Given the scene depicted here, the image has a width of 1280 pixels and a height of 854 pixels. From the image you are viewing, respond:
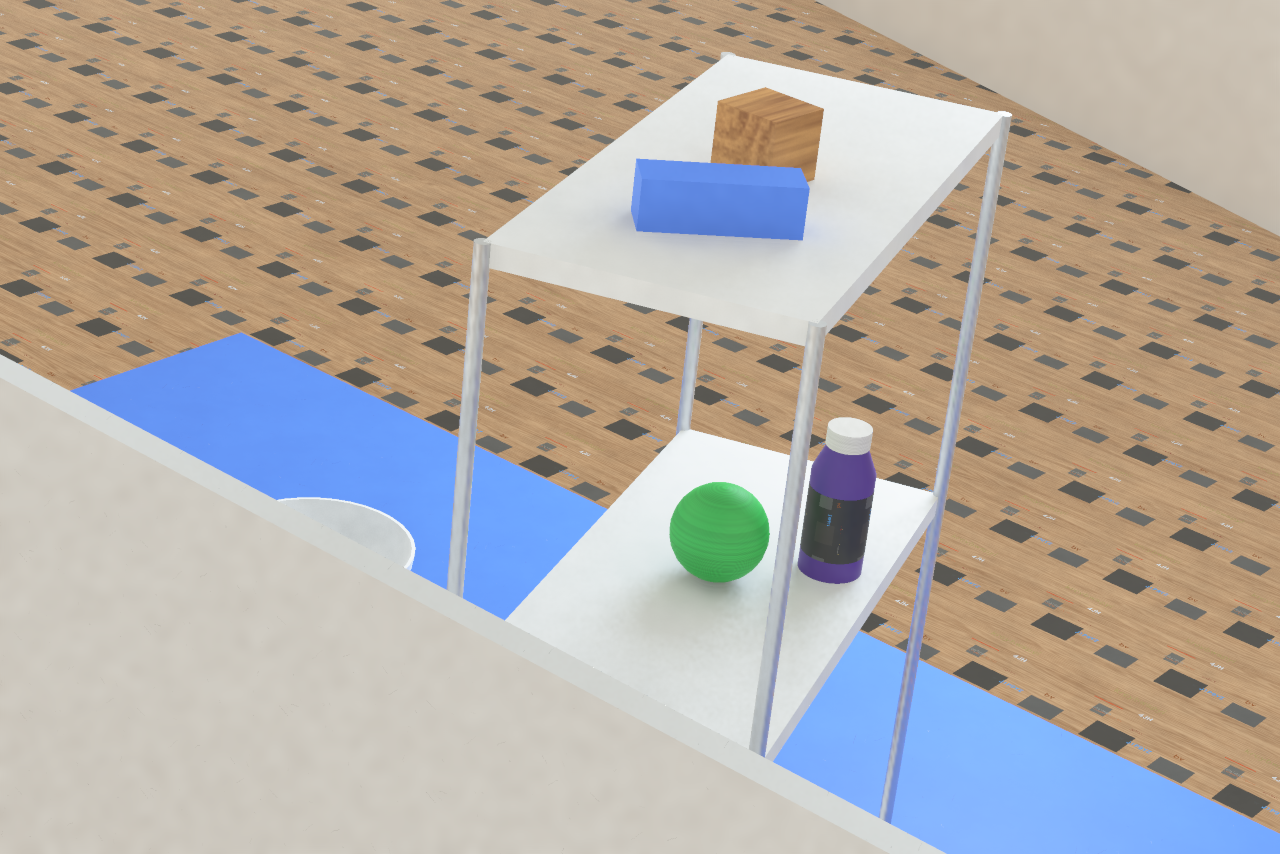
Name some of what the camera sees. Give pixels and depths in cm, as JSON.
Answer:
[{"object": "ball", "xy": [719, 532], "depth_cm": 171.1}, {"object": "bottle", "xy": [839, 504], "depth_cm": 173.9}]

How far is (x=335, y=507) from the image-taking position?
91.69 inches

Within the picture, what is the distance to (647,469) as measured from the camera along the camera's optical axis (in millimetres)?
1891

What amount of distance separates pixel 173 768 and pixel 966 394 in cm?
348.2

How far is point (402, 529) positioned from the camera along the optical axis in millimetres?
2293

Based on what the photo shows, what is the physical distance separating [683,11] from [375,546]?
4.76 metres

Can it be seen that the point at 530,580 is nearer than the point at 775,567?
No

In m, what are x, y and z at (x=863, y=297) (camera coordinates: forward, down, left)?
(5.282, -0.260, -0.449)

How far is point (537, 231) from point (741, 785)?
390 millimetres

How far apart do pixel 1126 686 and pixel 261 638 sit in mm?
2728

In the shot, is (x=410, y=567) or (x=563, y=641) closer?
(x=563, y=641)

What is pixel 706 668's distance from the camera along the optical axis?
165.0 centimetres

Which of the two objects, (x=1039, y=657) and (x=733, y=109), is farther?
(x=1039, y=657)

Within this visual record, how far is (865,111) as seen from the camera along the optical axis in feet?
5.74

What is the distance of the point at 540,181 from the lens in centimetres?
568.6

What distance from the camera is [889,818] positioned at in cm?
201.9

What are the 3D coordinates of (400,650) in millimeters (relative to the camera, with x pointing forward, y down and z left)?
(1387, 118, 126)

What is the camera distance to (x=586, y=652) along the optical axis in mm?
1653
